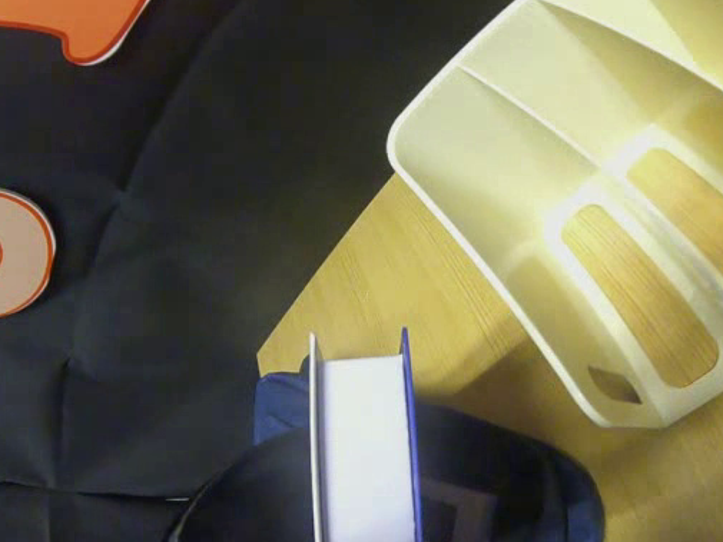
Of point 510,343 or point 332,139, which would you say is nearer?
point 510,343

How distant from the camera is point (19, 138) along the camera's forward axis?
0.332 m

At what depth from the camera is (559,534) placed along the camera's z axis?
0.814 ft

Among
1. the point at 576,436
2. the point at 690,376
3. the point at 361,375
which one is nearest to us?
the point at 361,375

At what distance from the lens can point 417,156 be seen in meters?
0.303

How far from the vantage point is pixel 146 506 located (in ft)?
2.065

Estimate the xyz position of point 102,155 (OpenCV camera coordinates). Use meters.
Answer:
(-0.254, -0.146, 0.400)

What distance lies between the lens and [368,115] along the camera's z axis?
1.686ft

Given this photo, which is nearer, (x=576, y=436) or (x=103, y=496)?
(x=576, y=436)

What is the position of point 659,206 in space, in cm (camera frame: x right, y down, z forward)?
(23.8, -7.2, 31.5)

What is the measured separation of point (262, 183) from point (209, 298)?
22.3 centimetres

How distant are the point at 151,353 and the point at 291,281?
26.4cm

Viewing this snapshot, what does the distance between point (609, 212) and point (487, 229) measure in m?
0.121

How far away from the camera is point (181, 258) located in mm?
561

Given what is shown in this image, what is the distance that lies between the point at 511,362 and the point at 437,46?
0.395 meters

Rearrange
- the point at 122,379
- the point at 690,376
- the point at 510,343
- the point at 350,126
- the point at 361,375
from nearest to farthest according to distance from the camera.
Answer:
the point at 361,375 → the point at 690,376 → the point at 510,343 → the point at 350,126 → the point at 122,379

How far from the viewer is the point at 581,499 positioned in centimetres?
25.4

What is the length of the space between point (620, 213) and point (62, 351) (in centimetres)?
72.7

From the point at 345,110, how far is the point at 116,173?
257 mm

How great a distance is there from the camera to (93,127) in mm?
372

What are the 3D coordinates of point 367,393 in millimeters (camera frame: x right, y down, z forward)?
(2, 45, 143)

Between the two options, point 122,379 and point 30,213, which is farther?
point 122,379

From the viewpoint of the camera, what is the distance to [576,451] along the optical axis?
304mm
